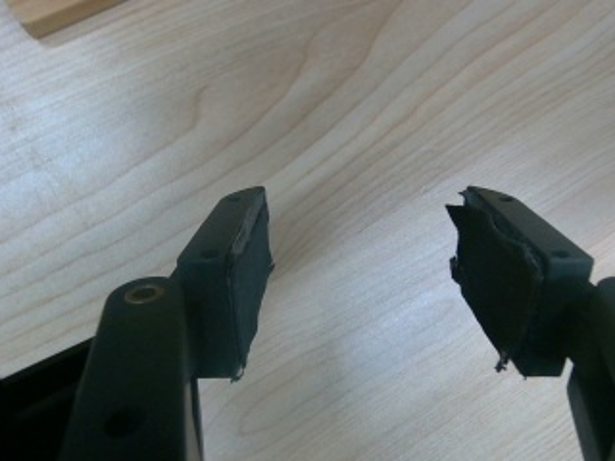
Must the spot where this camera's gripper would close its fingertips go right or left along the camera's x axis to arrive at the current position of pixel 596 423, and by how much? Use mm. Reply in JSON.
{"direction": "right", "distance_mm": 36}

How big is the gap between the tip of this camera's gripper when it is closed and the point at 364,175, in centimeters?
7.7

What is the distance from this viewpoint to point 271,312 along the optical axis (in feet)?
0.571

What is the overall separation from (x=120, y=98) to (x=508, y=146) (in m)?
0.171

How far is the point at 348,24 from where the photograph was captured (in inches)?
7.28

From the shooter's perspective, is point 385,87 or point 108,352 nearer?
point 108,352

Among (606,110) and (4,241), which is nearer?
(4,241)

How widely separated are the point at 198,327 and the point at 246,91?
4.89 inches

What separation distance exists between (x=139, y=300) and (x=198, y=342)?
0.048 ft

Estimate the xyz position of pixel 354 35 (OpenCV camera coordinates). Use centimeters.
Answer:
(2.1, -8.7, 18.5)

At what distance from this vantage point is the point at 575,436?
0.181 meters

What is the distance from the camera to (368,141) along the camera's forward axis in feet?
0.598

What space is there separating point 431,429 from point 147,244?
143 millimetres

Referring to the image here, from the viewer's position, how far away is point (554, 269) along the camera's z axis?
7.3 centimetres

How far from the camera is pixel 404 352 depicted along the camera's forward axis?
0.178 meters

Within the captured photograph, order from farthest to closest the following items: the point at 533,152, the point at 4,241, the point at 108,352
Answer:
1. the point at 533,152
2. the point at 4,241
3. the point at 108,352

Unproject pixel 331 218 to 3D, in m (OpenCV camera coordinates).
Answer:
(0.011, -0.005, 0.179)

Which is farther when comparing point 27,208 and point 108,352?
point 27,208

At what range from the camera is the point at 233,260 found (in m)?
0.083

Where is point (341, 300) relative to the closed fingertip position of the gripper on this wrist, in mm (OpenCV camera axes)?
(2, 34, 70)

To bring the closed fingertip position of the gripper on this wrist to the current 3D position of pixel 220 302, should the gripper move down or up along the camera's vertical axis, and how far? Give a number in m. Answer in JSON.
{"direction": "down", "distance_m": 0.018}

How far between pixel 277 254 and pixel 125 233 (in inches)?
2.39

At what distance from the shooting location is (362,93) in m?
0.183

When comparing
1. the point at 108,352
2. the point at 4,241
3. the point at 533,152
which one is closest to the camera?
the point at 108,352

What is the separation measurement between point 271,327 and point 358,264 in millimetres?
45

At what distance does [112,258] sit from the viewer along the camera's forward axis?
0.170m

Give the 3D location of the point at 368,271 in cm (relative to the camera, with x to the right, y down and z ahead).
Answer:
(2.6, 1.8, 17.9)
